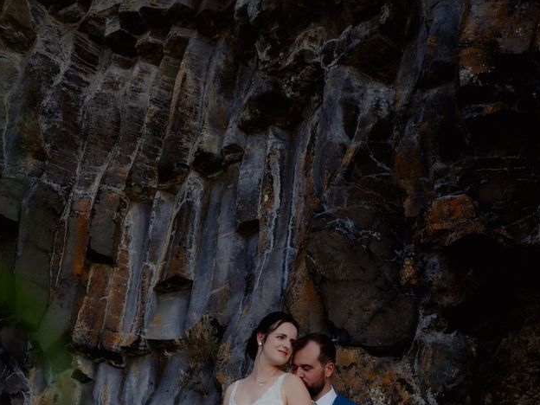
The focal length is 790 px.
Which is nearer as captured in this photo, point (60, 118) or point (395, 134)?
point (395, 134)

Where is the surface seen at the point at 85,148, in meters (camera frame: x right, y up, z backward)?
(-2.55, 0.75, -10.95)

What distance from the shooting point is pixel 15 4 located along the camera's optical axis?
1162 centimetres

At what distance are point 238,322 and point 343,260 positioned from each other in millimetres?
1669

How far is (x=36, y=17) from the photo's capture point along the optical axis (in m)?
11.7

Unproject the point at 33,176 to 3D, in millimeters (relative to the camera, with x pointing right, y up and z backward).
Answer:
(-3153, 340, -10562)

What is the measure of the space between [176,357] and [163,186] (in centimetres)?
237

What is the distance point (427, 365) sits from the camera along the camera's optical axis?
5230 millimetres

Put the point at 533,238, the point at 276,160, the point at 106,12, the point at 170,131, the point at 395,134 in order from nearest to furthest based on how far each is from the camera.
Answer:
the point at 533,238 < the point at 395,134 < the point at 276,160 < the point at 170,131 < the point at 106,12

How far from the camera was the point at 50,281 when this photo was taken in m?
10.0

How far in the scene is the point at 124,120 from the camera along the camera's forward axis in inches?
429

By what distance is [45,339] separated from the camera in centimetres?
967

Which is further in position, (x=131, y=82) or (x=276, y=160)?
(x=131, y=82)

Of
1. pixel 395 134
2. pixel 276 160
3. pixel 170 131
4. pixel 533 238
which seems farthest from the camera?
pixel 170 131

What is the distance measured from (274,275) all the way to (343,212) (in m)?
1.21

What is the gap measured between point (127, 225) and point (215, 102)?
1938mm

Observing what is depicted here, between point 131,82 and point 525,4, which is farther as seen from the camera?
point 131,82

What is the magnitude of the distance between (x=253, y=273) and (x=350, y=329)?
7.60ft

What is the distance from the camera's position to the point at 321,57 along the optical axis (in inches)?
300

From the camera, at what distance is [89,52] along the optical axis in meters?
11.8

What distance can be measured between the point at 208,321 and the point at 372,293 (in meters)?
2.54

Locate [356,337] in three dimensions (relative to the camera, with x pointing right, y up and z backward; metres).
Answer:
(0.63, -0.97, -5.73)

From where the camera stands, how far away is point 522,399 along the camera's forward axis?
4822 mm
